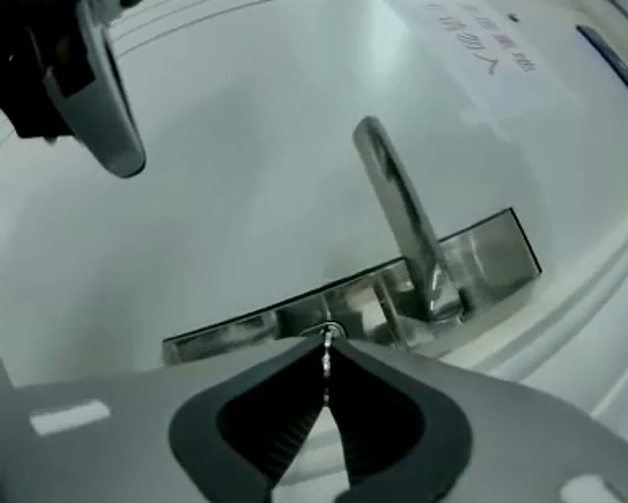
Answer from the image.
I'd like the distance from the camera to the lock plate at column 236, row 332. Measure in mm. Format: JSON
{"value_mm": 187}
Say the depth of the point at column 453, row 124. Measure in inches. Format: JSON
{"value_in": 8.3}
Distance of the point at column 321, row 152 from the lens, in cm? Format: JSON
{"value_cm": 21.4}
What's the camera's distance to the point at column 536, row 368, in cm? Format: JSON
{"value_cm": 14.8}
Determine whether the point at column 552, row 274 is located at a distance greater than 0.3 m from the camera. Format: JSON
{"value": false}
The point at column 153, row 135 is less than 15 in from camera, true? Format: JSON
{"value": true}
